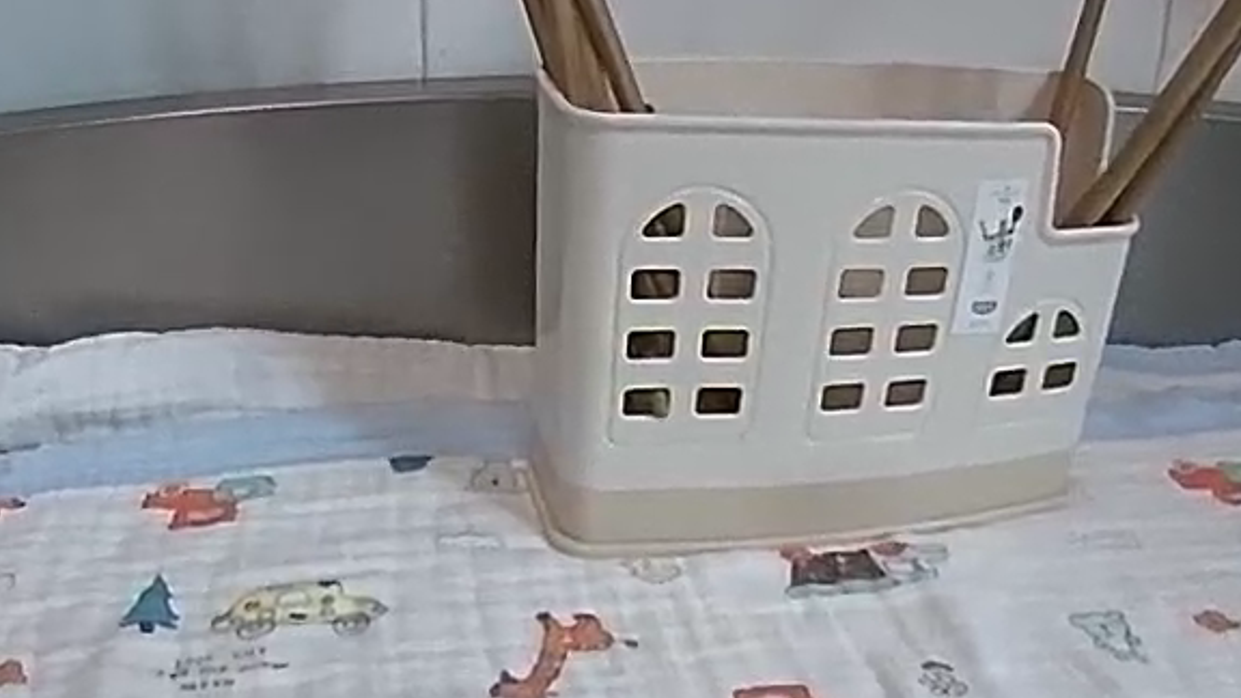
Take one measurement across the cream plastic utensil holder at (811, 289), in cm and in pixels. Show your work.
Real size ≈ 15.3 cm
Edges: (831, 536), (838, 66)
Apparent size = √((838 - 831)² + (536 - 66)²) = 470 px
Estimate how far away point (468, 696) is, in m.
0.358
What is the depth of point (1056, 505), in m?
0.450
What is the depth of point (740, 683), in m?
0.367
